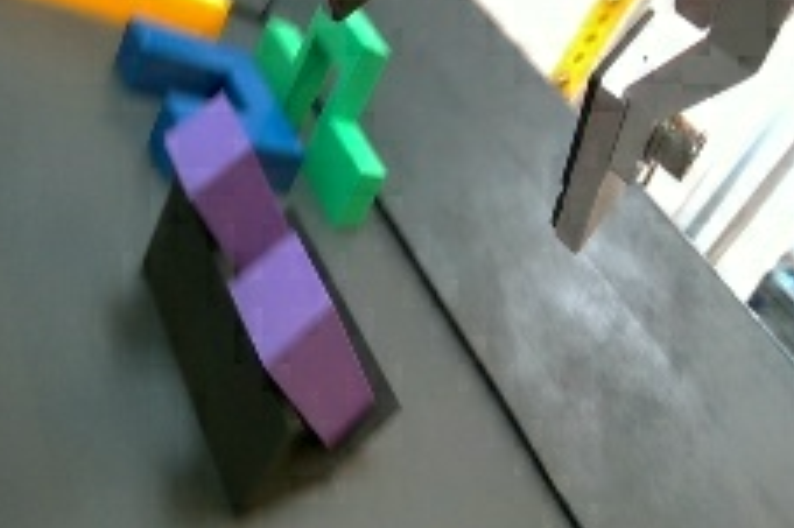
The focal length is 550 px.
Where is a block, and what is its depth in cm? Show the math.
Location: (292, 323)
Edges: (263, 364), (341, 325)
Size in pixels = sqrt((341 - 263)**2 + (364 - 325)**2) = 87 px
Physical size ~ 3.3 cm
Distance = focal length * physical size / size in pixels = 550 * 3.3 / 87 = 20.9 cm
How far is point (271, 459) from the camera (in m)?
0.224
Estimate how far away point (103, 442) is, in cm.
22.0
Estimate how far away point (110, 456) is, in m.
0.218
